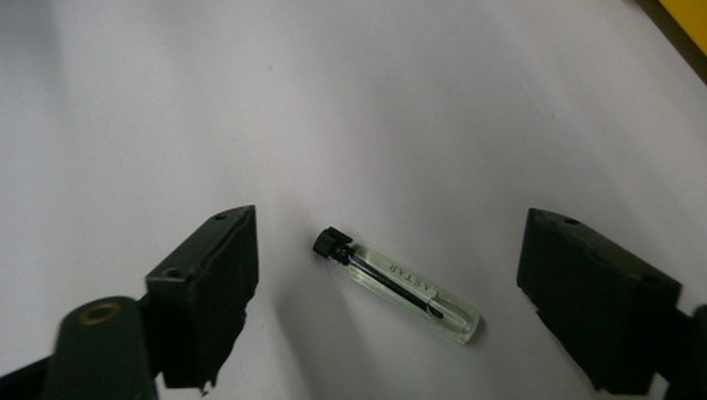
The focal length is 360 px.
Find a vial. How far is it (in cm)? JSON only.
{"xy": [409, 290], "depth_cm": 10.6}
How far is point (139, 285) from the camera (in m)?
0.115
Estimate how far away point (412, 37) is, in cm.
14.1
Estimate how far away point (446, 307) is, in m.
0.105
